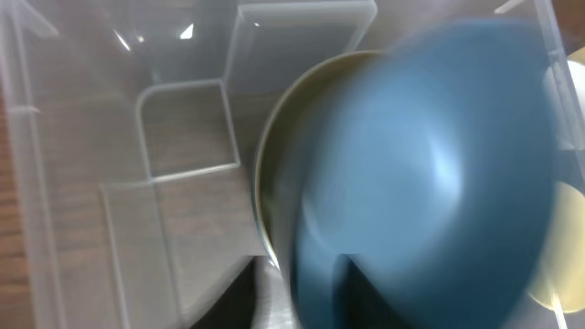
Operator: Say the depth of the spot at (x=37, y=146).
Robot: 20.9 centimetres
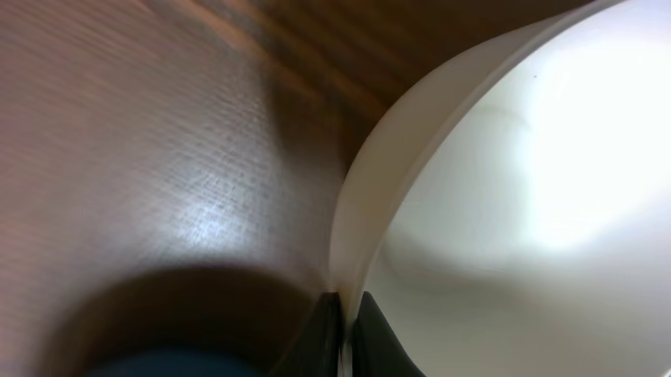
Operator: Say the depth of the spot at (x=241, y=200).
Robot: 15.8 centimetres
